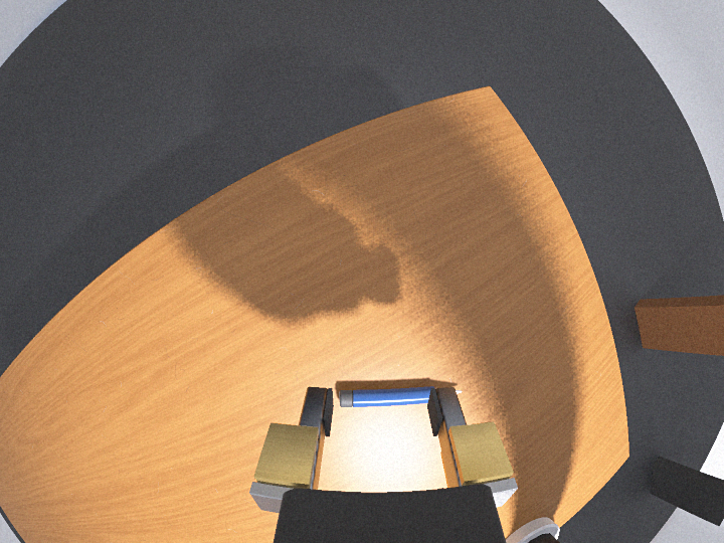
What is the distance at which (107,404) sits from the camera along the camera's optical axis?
0.596 feet

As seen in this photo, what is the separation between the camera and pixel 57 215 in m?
0.809

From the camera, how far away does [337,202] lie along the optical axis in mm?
222

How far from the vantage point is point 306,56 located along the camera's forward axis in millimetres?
995

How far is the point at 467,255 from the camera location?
0.753ft

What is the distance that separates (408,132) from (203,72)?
128.4 cm

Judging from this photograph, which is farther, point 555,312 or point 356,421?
point 555,312

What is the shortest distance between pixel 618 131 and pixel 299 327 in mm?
2205

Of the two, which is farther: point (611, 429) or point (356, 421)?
point (611, 429)

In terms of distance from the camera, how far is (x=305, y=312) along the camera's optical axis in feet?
0.696

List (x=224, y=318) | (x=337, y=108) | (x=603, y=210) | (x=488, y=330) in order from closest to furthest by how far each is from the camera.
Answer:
(x=224, y=318)
(x=488, y=330)
(x=337, y=108)
(x=603, y=210)

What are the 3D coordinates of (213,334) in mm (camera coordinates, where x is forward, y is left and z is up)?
(203, 116, -49)

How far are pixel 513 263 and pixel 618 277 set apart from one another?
145.0 centimetres

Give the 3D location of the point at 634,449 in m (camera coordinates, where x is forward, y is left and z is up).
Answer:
(1.016, -1.778, -1.167)

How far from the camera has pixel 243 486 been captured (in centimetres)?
19.1

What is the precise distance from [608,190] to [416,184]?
5.254 feet

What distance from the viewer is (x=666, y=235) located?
1.175m
